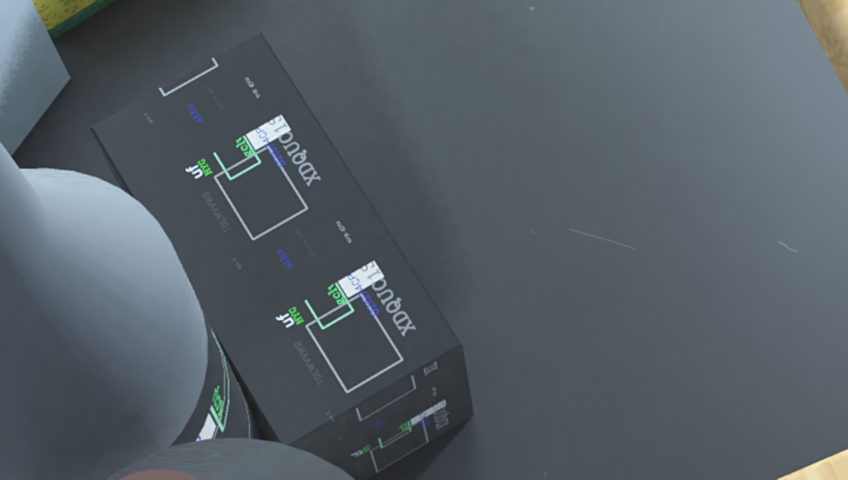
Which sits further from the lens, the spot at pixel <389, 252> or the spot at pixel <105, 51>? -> spot at pixel <105, 51>
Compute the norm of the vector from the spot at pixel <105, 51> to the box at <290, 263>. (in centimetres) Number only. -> 15.0
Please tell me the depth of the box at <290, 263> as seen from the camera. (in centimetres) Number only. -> 67.7
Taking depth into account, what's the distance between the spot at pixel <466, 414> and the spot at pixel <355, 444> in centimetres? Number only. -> 5.1
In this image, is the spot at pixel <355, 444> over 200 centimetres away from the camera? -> No
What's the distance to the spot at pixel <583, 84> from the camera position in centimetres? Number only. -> 77.0
